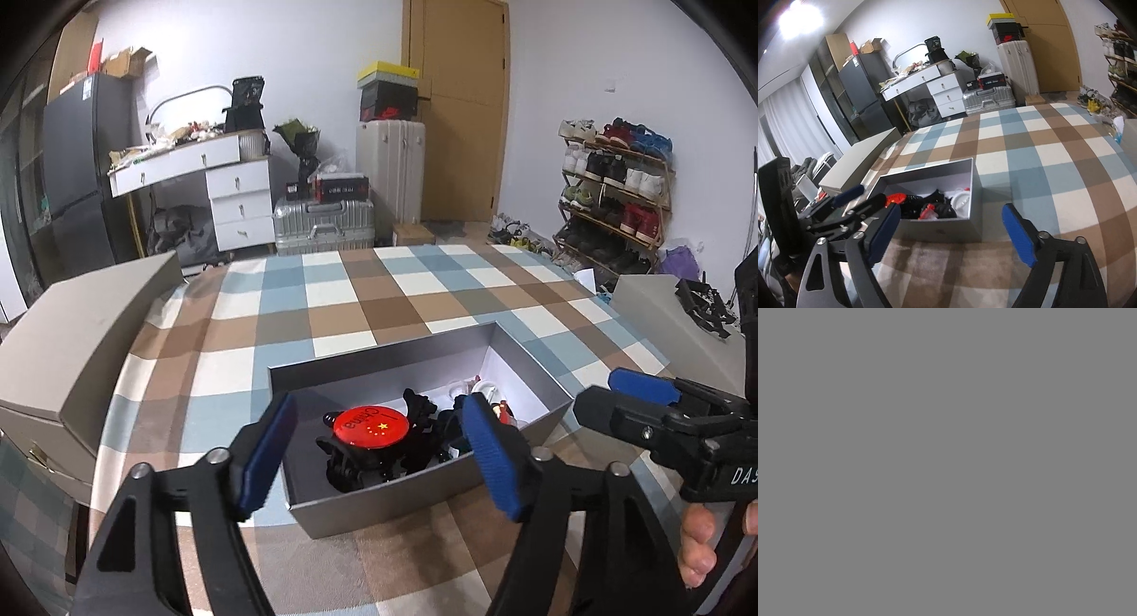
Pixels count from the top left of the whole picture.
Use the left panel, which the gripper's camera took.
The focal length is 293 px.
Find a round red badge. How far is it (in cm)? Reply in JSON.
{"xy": [370, 427], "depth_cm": 15.5}
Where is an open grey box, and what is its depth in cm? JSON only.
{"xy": [417, 493], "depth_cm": 13.7}
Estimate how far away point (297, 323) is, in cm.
32.7
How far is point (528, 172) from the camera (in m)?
1.749
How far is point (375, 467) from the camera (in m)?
0.160
